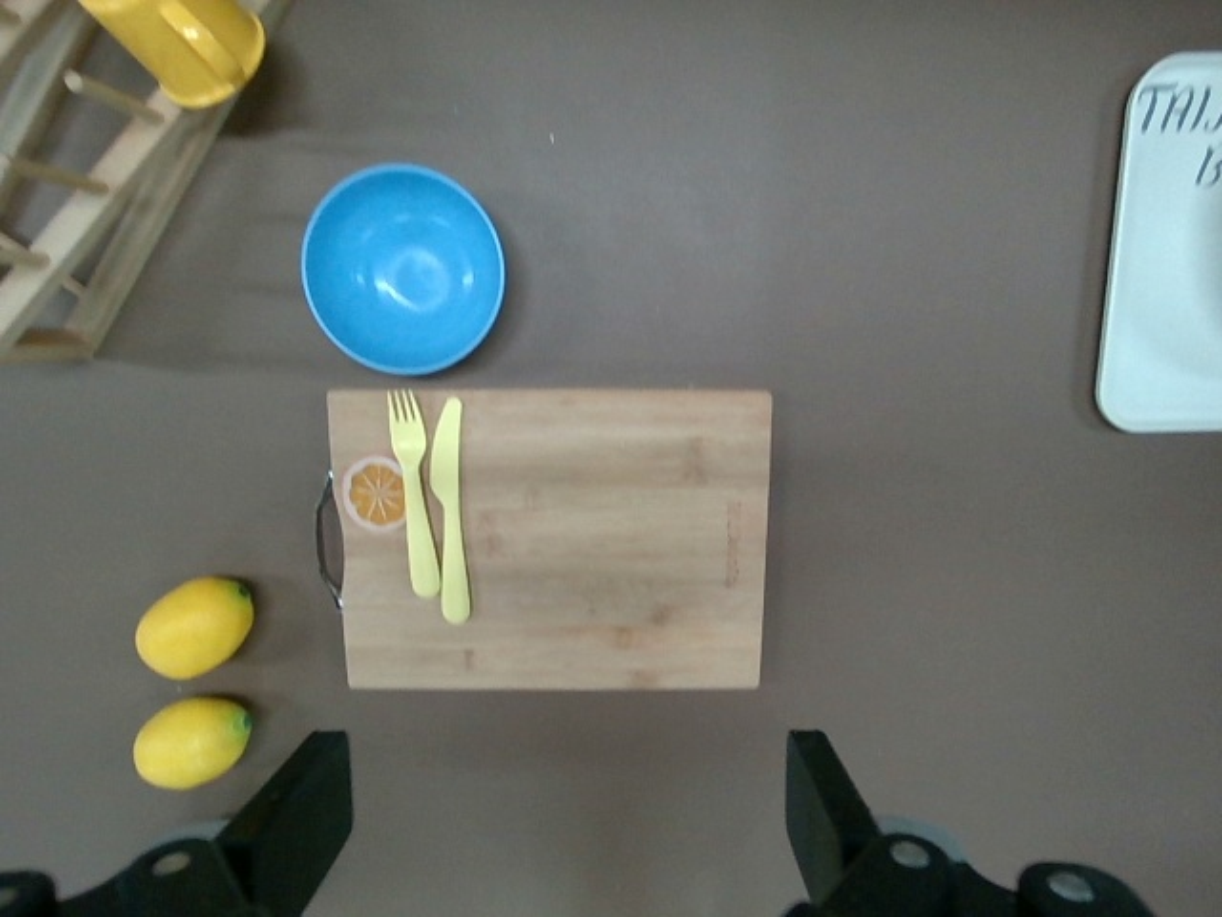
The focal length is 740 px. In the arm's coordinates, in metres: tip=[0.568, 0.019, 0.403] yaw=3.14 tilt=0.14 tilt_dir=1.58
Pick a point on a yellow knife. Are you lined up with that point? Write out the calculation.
Yellow knife: pixel (447, 438)
Going straight down, the gripper lands at: (601, 427)
Offset right in the image ≈ -0.115 m
Offset up in the image ≈ -0.005 m
Image right, in the arm's axes = (cos(yaw), sin(yaw)) = (cos(3.14), sin(3.14)) = (-1.000, 0.002)
Image up, in the arm's axes = (-sin(yaw), cos(yaw)) = (-0.002, -1.000)
Move = offset right × image right + offset up × image up = -0.115 × (-1.000, 0.002) + (-0.005) × (-0.002, -1.000) = (0.115, 0.005) m
Target = tip + move = (0.568, 0.019) + (0.115, 0.005) = (0.683, 0.024) m
Distance to move = √(0.115² + 0.005²) = 0.115 m
Lined up (within 0.02 m)? 0.115 ≥ 0.02, so no
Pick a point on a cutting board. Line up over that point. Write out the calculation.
Cutting board: pixel (617, 505)
Going straight down, the gripper lands at: (601, 427)
Offset right in the image ≈ 0.011 m
Offset up in the image ≈ -0.060 m
Image right, in the arm's axes = (cos(yaw), sin(yaw)) = (cos(3.14), sin(3.14)) = (-1.000, 0.002)
Image up, in the arm's axes = (-sin(yaw), cos(yaw)) = (-0.002, -1.000)
Move = offset right × image right + offset up × image up = 0.011 × (-1.000, 0.002) + (-0.060) × (-0.002, -1.000) = (-0.011, 0.060) m
Target = tip + move = (0.568, 0.019) + (-0.011, 0.060) = (0.557, 0.079) m
Distance to move = √((-0.011)² + 0.060²) = 0.061 m
Lined up to begin with (within 0.02 m)? 0.061 ≥ 0.02, so no
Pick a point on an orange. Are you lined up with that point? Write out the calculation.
Orange: pixel (371, 488)
Going straight down, the gripper lands at: (601, 427)
Offset right in the image ≈ -0.175 m
Offset up in the image ≈ -0.042 m
Image right, in the arm's axes = (cos(yaw), sin(yaw)) = (cos(3.14), sin(3.14)) = (-1.000, 0.002)
Image up, in the arm's axes = (-sin(yaw), cos(yaw)) = (-0.002, -1.000)
Move = offset right × image right + offset up × image up = -0.175 × (-1.000, 0.002) + (-0.042) × (-0.002, -1.000) = (0.175, 0.042) m
Target = tip + move = (0.568, 0.019) + (0.175, 0.042) = (0.743, 0.061) m
Distance to move = √(0.175² + 0.042²) = 0.180 m
Lined up (within 0.02 m)? 0.180 ≥ 0.02, so no
